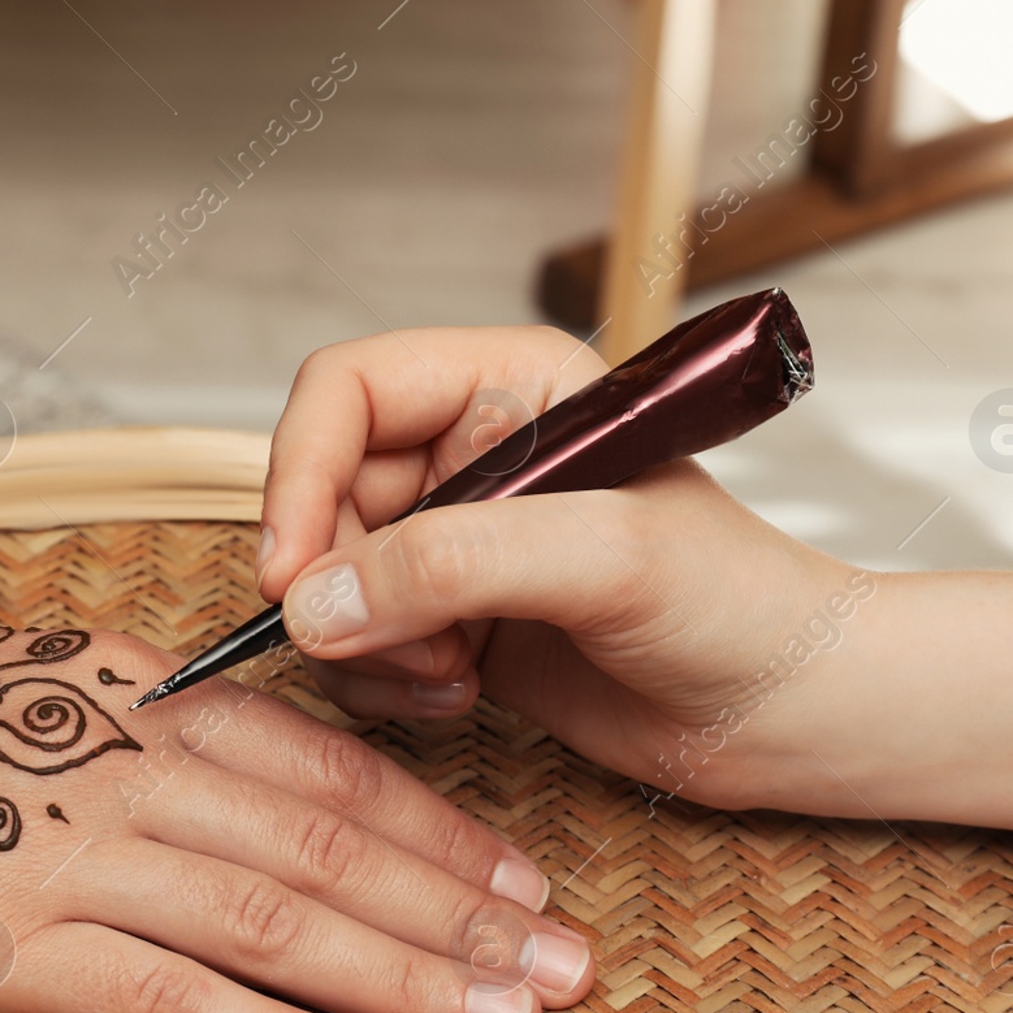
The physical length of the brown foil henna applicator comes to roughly 13.0 cm.
